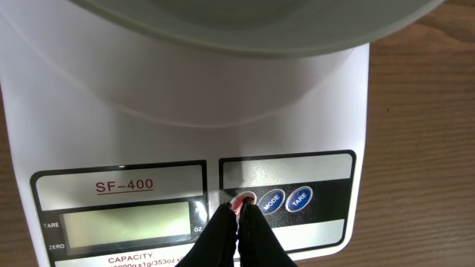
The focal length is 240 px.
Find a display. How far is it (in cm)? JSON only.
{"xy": [116, 225], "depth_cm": 10.4}
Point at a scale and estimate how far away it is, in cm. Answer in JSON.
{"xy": [144, 145], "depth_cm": 9.8}
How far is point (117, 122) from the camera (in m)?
0.093
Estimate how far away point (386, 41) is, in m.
0.139
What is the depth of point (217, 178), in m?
0.108
